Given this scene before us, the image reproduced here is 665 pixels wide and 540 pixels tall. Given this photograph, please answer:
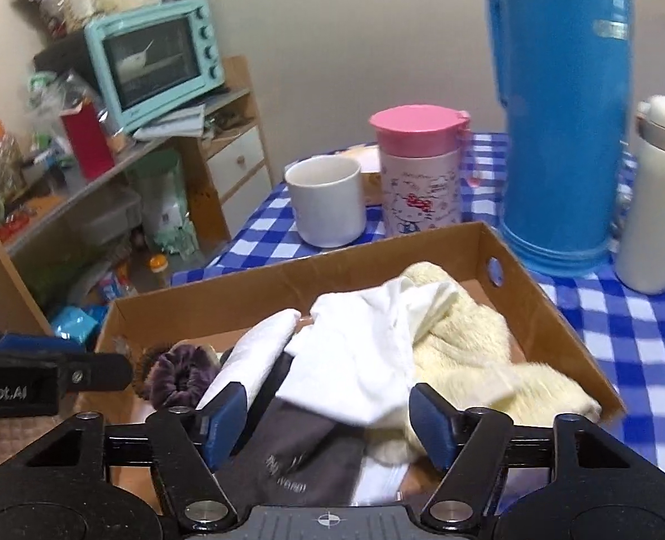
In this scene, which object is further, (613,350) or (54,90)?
(54,90)

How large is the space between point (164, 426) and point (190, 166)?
3.415 feet

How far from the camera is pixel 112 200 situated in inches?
37.77

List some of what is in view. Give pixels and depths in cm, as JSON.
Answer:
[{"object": "dark garment", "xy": [297, 453], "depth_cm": 21.5}, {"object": "purple scrunchie", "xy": [179, 371], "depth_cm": 27.9}, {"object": "cream fluffy towel", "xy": [469, 345], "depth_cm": 25.0}, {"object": "shallow cardboard box", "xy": [273, 277], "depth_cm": 34.6}, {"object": "white cloth", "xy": [364, 350], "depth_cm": 25.8}, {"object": "white folded towel", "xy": [252, 350], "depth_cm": 26.3}]

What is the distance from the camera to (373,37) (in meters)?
0.980

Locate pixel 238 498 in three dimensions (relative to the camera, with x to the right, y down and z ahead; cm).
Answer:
(-5.2, 12.6, 20.2)

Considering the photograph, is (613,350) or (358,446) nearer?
(358,446)

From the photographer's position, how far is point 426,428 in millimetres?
115

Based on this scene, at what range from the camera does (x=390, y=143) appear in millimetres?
380

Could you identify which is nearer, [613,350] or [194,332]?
[613,350]

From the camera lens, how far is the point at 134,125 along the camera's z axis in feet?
2.809

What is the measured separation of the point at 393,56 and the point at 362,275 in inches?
34.19

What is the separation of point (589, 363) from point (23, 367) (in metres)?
0.281

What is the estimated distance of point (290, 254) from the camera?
18.56 inches

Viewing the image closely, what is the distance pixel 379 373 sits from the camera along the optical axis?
243mm

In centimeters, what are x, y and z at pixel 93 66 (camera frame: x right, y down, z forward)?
(-52.6, -45.9, 73.3)

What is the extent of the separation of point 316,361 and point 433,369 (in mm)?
80

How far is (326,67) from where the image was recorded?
42.19 inches
